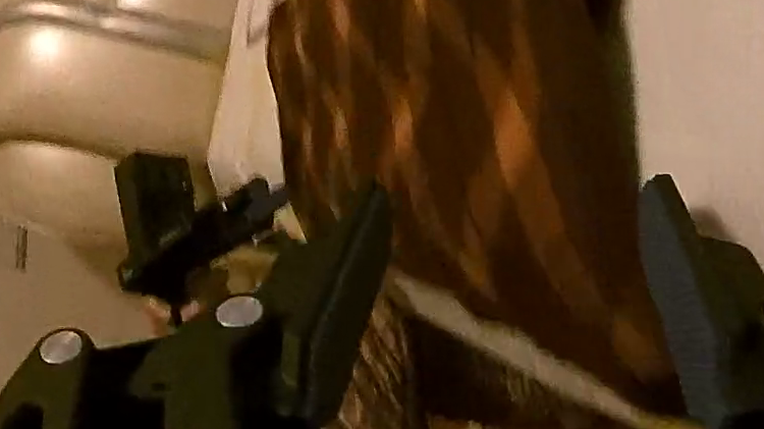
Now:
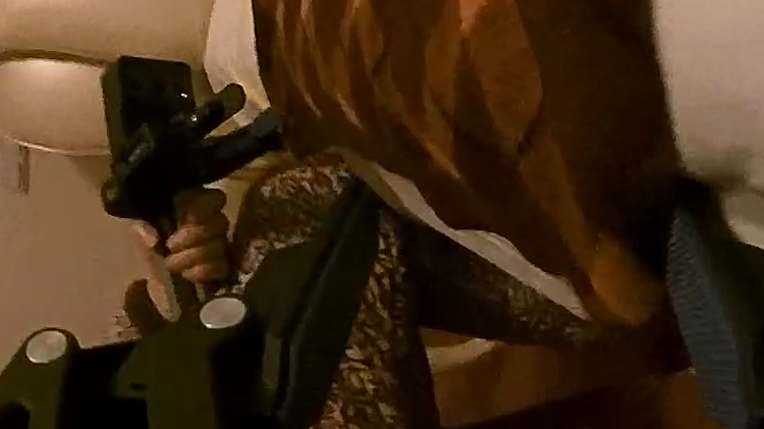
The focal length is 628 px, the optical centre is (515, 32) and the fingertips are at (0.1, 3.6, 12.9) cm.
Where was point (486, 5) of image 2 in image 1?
[522, 169]
